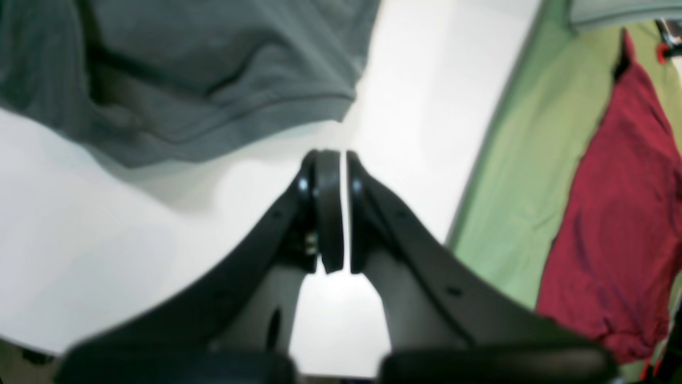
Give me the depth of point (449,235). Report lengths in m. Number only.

0.317

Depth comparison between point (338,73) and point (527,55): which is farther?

point (527,55)

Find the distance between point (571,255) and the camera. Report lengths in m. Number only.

0.440

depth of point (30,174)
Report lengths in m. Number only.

0.157

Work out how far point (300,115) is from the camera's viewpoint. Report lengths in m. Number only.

0.198

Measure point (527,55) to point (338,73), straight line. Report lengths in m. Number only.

0.259

